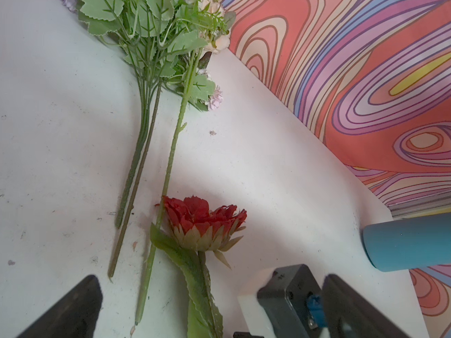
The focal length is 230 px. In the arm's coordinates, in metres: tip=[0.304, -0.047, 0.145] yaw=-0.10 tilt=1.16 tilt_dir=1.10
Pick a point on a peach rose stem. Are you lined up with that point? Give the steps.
Peach rose stem: at (192, 71)
Spot straight below the gripper: (102, 301)
Error right in the picture: about 0.044 m
Error up in the picture: about 0.249 m
Picture right, in the arm's axes = (cos(yaw), sin(yaw)) = (cos(-0.10), sin(-0.10)) = (0.995, -0.100)
Picture up, in the arm's axes = (-sin(yaw), cos(yaw)) = (0.100, 0.995)
Move = error right * picture right + error up * picture up = 0.044 * (0.995, -0.100) + 0.249 * (0.100, 0.995) = (0.069, 0.243) m
New position = tip + move = (0.304, -0.047) + (0.069, 0.243) = (0.373, 0.196) m
Length of the move = sqrt(0.069^2 + 0.243^2) = 0.253 m
Lined up (within 0.02 m)? 0.253 >= 0.02, so no
